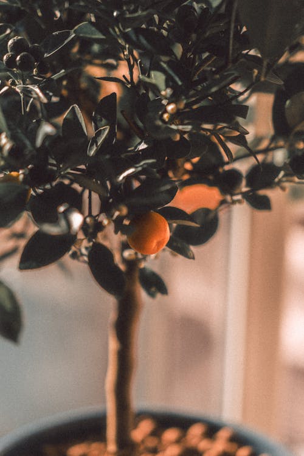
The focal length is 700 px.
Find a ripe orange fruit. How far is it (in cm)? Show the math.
Location: (197, 197)
Edge pixels: (171, 201), (222, 195)
Size in the image = √((222 − 171)² + (201 − 195)²) = 51 px
True size ≈ 4.3 cm
Distance = focal length × true size / size in the image = 700 × 4.3 / 51 = 59.0 cm
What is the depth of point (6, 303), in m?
0.452
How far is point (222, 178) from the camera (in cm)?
50.6
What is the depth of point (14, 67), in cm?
40.9
